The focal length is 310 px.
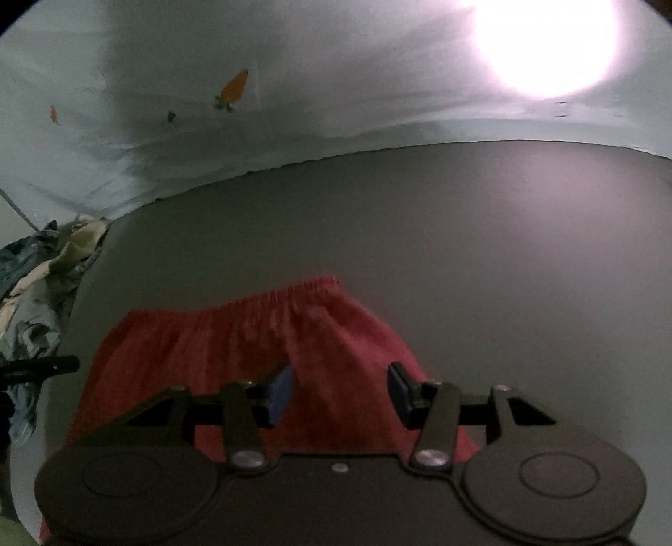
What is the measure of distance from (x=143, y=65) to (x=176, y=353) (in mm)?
413

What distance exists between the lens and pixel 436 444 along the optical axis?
6.1 cm

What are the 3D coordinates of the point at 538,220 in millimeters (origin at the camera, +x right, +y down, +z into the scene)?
(198, -71, 266)

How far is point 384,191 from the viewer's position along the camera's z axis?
34.8 cm

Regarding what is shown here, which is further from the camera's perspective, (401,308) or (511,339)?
(401,308)

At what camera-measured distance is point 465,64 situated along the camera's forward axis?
0.892 ft

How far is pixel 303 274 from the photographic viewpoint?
0.31m

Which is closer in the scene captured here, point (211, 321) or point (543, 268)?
point (543, 268)

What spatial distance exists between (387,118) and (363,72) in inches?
2.82

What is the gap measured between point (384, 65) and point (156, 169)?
1.425 ft

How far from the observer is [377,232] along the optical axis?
31.4cm

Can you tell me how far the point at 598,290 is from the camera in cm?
20.7

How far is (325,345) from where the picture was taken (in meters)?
0.23

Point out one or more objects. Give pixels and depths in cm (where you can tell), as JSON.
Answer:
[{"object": "grey table", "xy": [462, 252], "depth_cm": 27.1}, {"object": "bright light glare", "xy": [542, 42]}]

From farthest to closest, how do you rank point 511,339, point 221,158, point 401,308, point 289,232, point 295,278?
1. point 221,158
2. point 289,232
3. point 295,278
4. point 401,308
5. point 511,339

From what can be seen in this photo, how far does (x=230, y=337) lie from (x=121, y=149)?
1.546 ft

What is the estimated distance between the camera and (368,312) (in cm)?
24.2

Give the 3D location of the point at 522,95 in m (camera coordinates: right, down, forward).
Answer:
(0.229, -0.248, 0.291)
